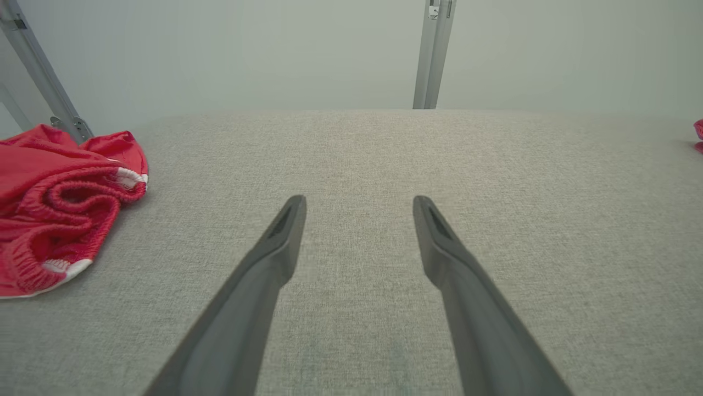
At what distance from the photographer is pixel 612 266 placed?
0.187 m

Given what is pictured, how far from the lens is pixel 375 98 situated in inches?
28.48

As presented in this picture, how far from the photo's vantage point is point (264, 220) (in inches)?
8.63

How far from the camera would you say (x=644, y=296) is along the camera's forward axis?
171 mm

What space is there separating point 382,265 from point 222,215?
139mm

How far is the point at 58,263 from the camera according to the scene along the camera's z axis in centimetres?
16.9

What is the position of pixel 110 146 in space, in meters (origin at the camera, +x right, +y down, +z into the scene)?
(-0.241, -0.045, 0.257)

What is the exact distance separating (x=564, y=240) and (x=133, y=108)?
909 millimetres

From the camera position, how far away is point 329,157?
0.293 meters

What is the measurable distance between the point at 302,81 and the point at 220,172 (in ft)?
1.567

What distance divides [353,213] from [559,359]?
15.9cm

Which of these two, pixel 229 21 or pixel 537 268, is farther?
pixel 229 21

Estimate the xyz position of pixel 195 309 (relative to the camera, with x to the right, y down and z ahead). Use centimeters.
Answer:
(-9.9, 7.4, 16.5)

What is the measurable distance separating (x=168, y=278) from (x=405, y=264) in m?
0.163

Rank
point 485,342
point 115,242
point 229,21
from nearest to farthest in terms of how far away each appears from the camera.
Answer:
1. point 485,342
2. point 115,242
3. point 229,21

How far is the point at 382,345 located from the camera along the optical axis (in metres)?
0.152

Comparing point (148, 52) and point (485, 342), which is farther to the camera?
point (148, 52)

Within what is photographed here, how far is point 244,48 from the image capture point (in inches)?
24.02

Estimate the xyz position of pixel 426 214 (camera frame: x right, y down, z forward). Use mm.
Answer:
(27, 9, 101)

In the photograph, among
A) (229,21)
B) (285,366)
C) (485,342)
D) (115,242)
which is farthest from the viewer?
(229,21)

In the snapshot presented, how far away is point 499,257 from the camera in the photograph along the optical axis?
0.634 ft

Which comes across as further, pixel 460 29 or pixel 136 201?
pixel 460 29

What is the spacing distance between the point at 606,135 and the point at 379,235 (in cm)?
36.0
